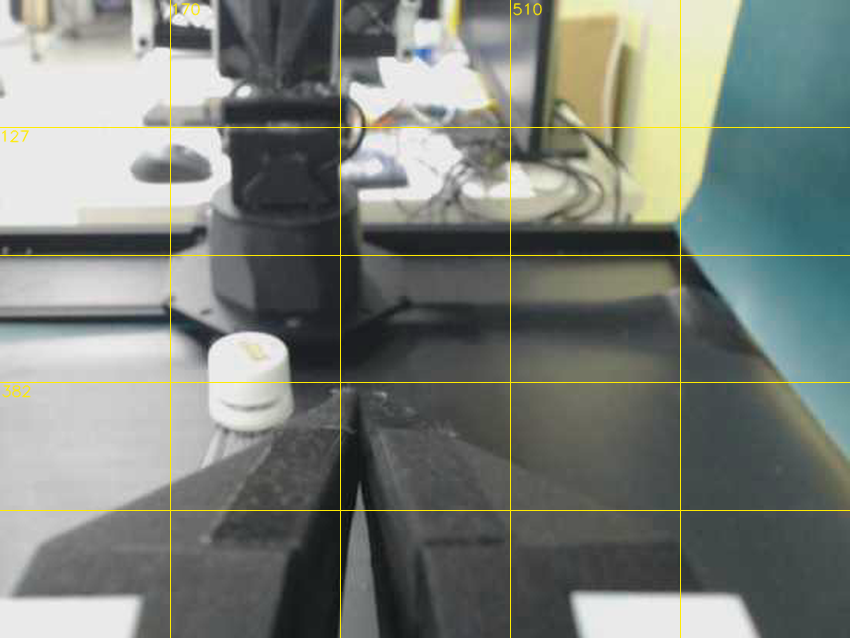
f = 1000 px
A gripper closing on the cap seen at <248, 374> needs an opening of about 3.1 centimetres.
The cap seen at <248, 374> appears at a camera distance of 37.4 centimetres.
